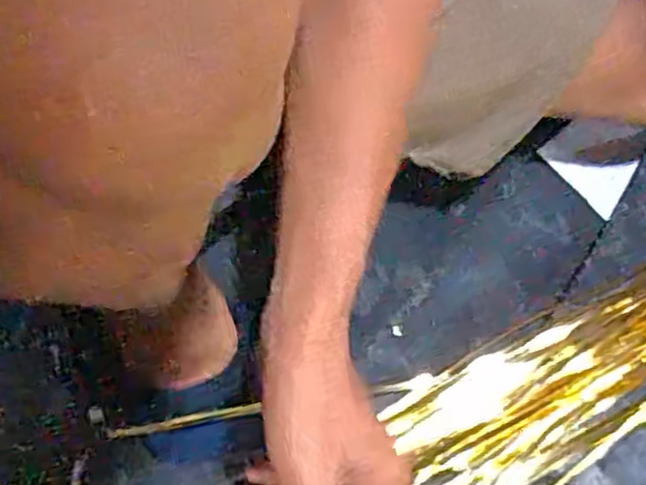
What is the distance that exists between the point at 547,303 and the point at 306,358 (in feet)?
1.033

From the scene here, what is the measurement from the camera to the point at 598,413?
1.827 feet

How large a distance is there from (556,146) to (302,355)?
1.351 feet

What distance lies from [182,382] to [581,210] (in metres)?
0.368

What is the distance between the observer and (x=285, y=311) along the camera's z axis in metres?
0.373

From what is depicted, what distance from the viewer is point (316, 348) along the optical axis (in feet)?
1.205

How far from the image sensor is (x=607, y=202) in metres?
0.639

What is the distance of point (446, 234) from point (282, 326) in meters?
0.291

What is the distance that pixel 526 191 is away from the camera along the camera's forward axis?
0.639 m

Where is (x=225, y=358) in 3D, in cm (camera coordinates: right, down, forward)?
(-6.5, 7.8, 50.1)

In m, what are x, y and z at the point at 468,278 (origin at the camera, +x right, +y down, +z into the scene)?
(0.126, 0.031, 0.623)

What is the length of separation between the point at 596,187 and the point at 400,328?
22.5 cm

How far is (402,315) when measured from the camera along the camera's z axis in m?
0.605

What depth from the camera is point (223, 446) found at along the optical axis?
0.532 m

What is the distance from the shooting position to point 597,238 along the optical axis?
0.620m

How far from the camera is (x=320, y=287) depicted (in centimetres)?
37.1

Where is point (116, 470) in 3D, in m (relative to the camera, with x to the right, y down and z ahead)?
(-0.143, 0.158, 0.528)

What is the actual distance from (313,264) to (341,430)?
8.3 centimetres

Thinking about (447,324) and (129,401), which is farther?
(447,324)

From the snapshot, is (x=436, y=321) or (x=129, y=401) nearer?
(x=129, y=401)
